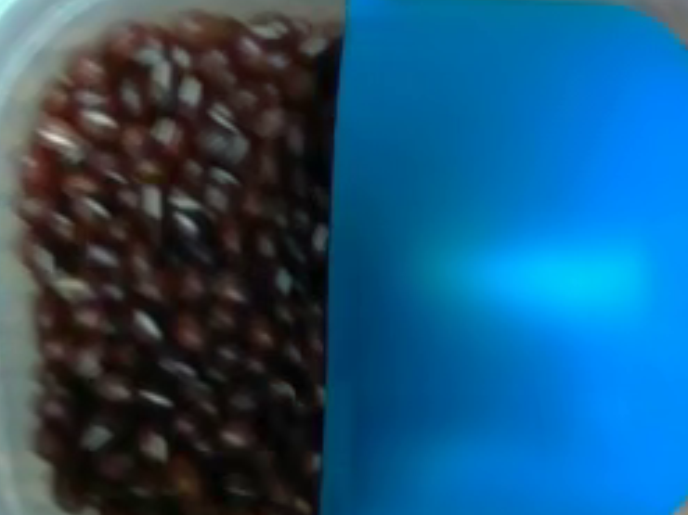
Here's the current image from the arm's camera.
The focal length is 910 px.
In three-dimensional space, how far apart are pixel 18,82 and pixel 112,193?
~1.2in
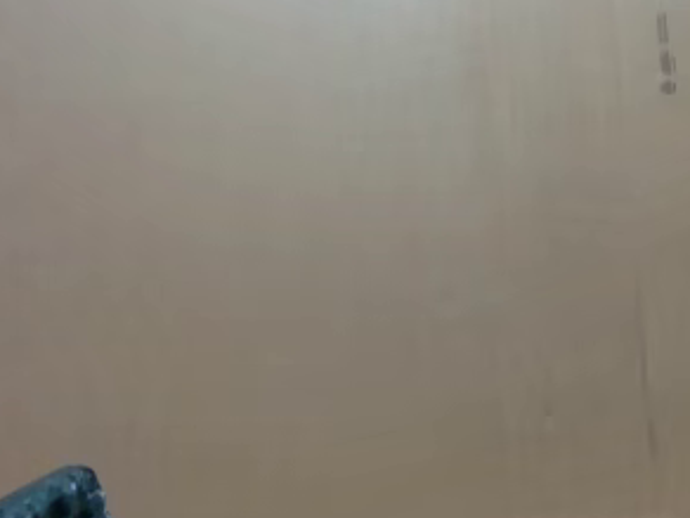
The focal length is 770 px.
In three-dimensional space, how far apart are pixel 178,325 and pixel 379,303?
~6.6in
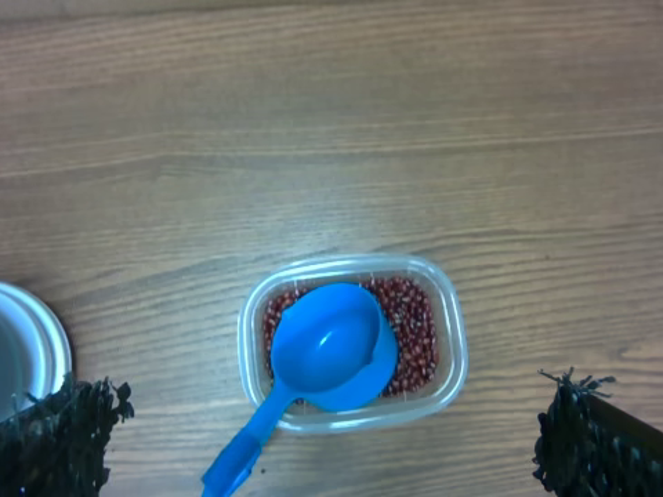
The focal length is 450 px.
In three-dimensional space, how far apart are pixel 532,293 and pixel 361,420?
~8.0in
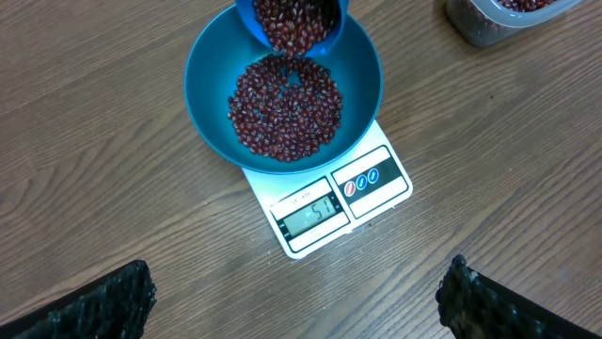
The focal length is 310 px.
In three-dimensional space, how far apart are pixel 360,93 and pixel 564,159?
~10.2in
